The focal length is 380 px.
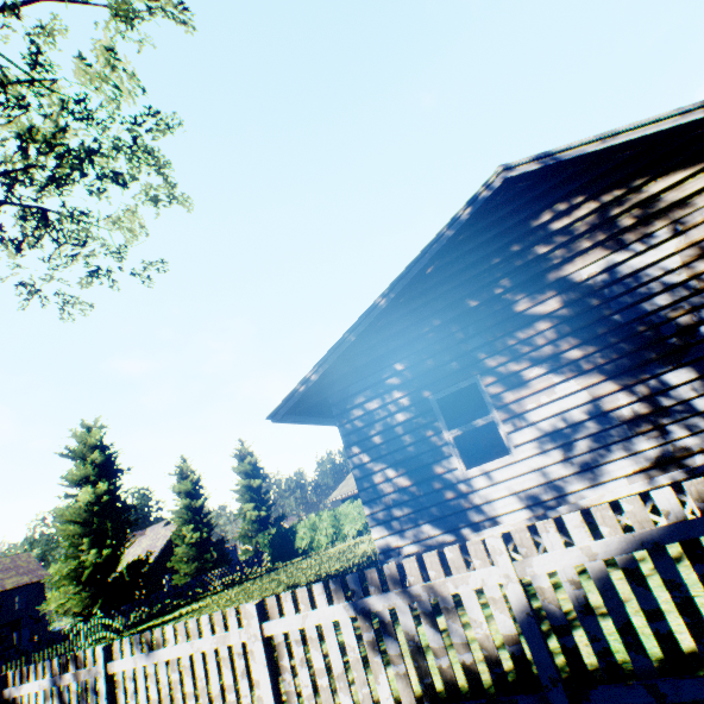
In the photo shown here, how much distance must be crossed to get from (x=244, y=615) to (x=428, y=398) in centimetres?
469

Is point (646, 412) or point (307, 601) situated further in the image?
point (646, 412)

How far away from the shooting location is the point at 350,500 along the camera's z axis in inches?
1253

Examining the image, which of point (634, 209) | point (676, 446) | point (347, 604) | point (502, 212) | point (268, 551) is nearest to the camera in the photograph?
point (347, 604)

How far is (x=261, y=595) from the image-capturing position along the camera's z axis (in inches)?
585

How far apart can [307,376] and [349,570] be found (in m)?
9.35

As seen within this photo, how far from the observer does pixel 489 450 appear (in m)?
15.8

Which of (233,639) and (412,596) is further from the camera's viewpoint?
(233,639)

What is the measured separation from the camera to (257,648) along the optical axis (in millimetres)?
3524

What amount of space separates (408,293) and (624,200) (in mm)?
4014

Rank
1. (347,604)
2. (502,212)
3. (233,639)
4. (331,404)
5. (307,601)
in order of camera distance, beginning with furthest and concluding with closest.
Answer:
(331,404), (502,212), (233,639), (307,601), (347,604)

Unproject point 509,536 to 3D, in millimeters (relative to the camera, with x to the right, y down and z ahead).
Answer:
(2665, 3124, 6257)

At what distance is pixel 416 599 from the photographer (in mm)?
2979

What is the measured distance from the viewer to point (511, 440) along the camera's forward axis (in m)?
6.45

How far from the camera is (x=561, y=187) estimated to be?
22.7 ft

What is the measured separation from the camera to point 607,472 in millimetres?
5723

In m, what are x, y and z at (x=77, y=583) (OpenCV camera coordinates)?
(-16.07, 13.63, 22.52)

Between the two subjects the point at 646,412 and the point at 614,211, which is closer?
the point at 646,412

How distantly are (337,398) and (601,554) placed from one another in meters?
6.14

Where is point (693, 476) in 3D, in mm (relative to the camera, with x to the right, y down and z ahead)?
(4882, 1777, 5237)

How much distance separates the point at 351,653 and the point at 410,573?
898 millimetres

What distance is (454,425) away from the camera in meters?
16.7

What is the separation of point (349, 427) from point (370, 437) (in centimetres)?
53
